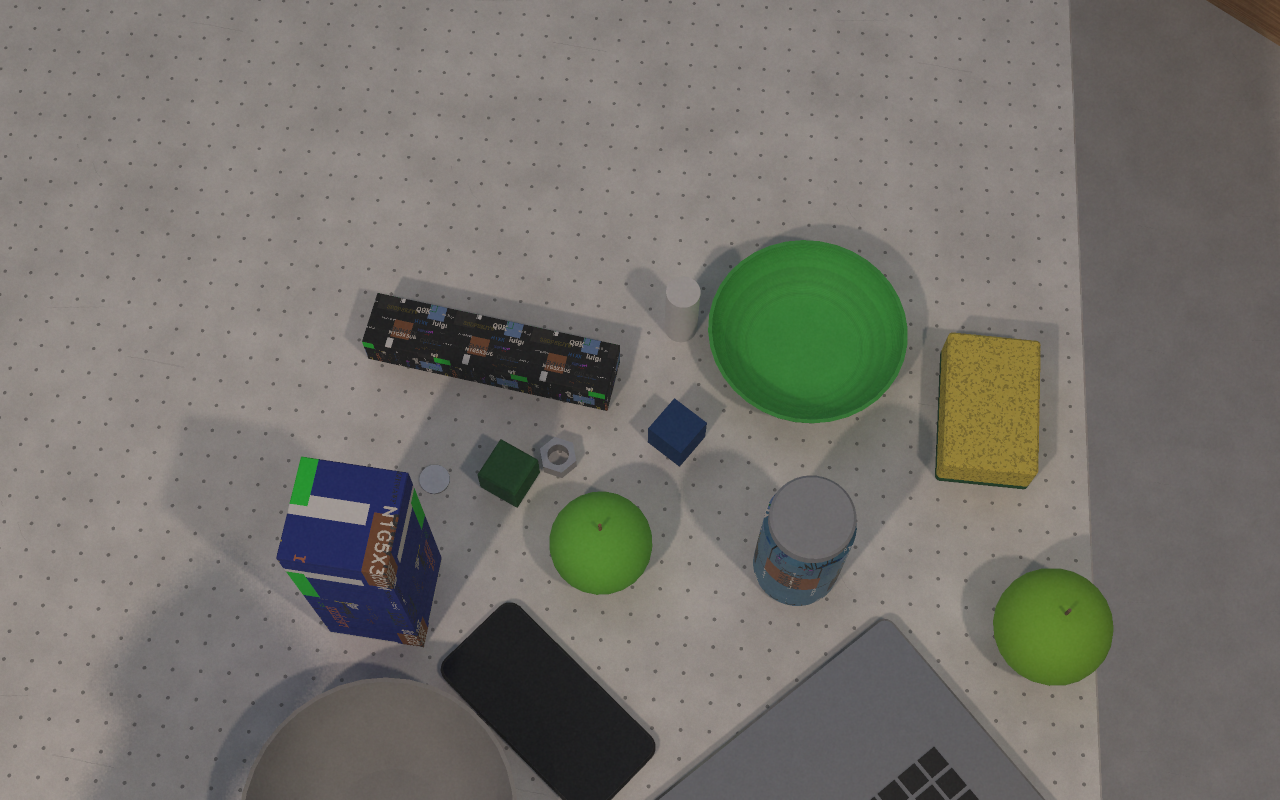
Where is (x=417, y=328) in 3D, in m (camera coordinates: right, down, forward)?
(-0.172, -0.055, 1.264)

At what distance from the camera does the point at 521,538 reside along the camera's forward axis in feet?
4.070

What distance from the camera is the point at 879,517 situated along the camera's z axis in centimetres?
124.9

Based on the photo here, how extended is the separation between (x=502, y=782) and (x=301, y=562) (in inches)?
8.96

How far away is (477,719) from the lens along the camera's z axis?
3.719 ft

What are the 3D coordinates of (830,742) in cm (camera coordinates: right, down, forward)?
(13.7, 24.6, 117.5)

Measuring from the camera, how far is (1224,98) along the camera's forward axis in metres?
2.142

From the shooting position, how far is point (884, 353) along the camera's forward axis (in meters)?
1.278

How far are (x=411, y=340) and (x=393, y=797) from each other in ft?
1.123

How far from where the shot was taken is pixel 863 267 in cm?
128.9

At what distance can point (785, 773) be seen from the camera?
1.167 metres

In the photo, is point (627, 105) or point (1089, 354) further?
point (1089, 354)

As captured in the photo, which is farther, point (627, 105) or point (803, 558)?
point (627, 105)

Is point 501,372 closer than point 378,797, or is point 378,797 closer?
point 378,797

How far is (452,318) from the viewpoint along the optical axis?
1267mm

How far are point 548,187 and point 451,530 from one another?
0.991ft

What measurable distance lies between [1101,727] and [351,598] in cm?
106.0
